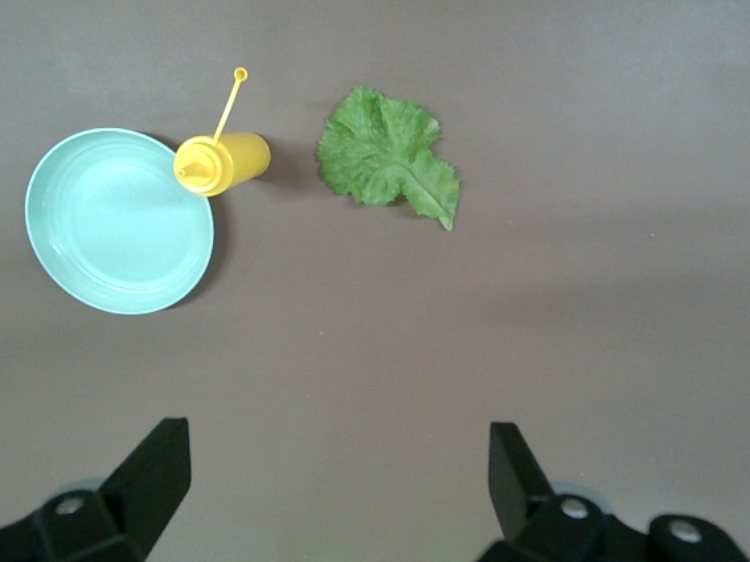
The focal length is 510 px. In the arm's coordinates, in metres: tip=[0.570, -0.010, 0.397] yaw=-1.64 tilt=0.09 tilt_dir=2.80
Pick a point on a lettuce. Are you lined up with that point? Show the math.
Lettuce: pixel (389, 156)
Where the gripper would land: (372, 226)
Error right in the image ≈ 0.019 m
Error up in the image ≈ 0.074 m
Image right, in the arm's axes = (cos(yaw), sin(yaw)) = (cos(-1.64), sin(-1.64)) = (-0.069, -0.998)
Image up, in the arm's axes = (-sin(yaw), cos(yaw)) = (0.998, -0.069)
Move = error right × image right + error up × image up = 0.019 × (-0.069, -0.998) + 0.074 × (0.998, -0.069) = (0.073, -0.024) m
New position = tip + move = (0.570, -0.010) + (0.073, -0.024) = (0.643, -0.034) m
Distance to move = √(0.073² + (-0.024)²) = 0.077 m
Lined up (within 0.02 m)? 0.077 ≥ 0.02, so no
